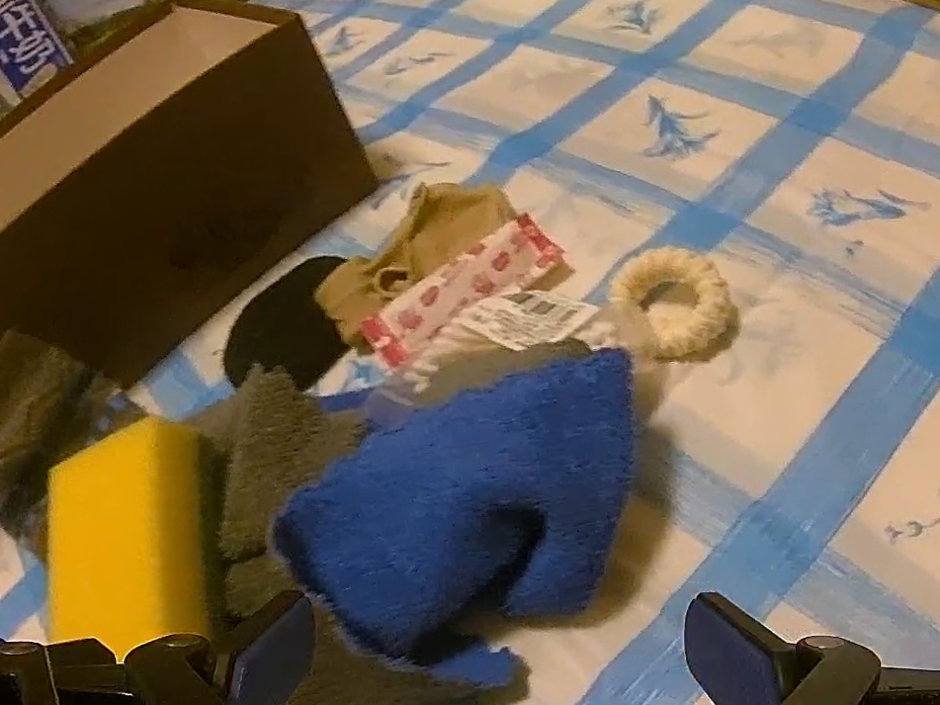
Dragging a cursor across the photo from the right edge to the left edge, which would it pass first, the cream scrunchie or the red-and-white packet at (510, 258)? The cream scrunchie.
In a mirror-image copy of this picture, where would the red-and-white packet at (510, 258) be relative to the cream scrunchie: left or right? Right.
